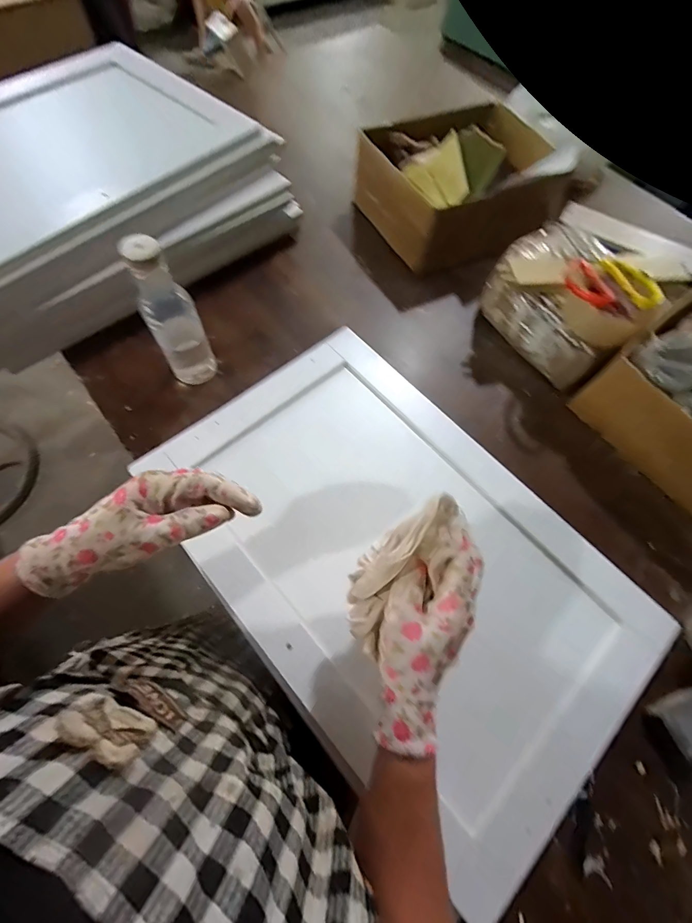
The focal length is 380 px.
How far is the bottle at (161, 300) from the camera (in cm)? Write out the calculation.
Edge pixels: (126, 236), (207, 382)
Actual span ~ 21.3 cm
Apparent span = sqrt((207 - 126)**2 + (382 - 236)**2) = 167 px
Depth = focal length * actual span / apparent span = 380 * 21.3 / 167 = 48.5 cm
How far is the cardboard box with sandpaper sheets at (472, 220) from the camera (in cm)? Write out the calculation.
Edge pixels: (354, 185), (572, 185)
Actual span ~ 39.4 cm
Apparent span = 572 - 354 = 218 px
Depth = focal length * actual span / apparent span = 380 * 39.4 / 218 = 68.7 cm
